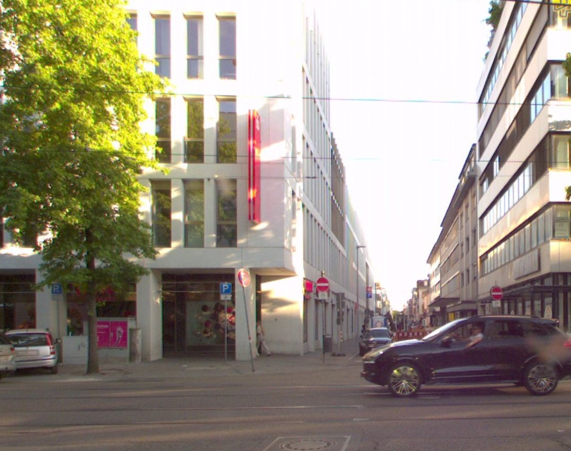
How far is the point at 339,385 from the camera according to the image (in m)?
12.4

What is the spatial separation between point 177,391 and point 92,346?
8.16 meters

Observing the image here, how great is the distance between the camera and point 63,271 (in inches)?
794

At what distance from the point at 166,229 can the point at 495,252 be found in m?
21.0

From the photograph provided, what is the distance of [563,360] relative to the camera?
9782 millimetres

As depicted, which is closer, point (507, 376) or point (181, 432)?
point (181, 432)

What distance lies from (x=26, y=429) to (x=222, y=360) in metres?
13.6

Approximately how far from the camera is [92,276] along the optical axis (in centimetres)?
1984

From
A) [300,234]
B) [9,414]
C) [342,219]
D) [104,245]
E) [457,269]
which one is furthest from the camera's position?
[457,269]

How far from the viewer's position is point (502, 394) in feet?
31.5

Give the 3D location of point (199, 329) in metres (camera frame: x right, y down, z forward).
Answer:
(-3.92, 4.99, 26.36)

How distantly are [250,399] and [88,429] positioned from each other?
10.6ft

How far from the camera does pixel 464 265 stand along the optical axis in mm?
49544

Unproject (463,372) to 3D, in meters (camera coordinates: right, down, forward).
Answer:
(3.62, 2.93, 9.94)

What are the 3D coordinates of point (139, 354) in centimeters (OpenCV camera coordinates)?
(-562, 520, 2259)

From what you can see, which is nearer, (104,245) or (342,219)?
(104,245)

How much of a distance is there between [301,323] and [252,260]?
4.54 metres

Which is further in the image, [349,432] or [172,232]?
[172,232]

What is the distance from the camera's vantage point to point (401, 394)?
1022cm

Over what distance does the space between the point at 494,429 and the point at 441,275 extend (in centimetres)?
7234

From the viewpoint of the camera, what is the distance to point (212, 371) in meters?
18.7

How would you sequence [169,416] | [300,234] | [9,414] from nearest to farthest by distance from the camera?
[169,416] < [9,414] < [300,234]

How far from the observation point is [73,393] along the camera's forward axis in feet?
42.6
